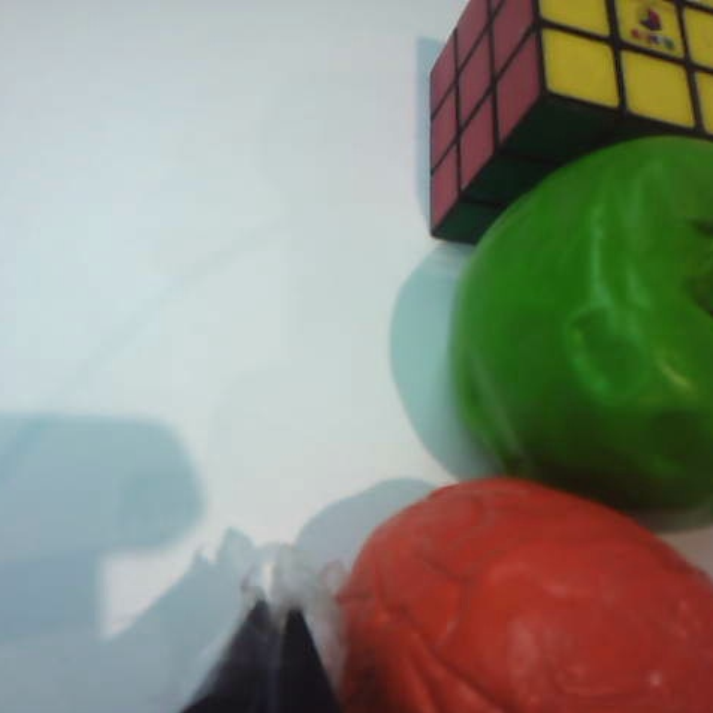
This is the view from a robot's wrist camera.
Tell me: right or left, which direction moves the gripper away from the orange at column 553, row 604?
Left.
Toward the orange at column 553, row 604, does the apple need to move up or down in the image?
Down.
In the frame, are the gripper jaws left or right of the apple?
Left.
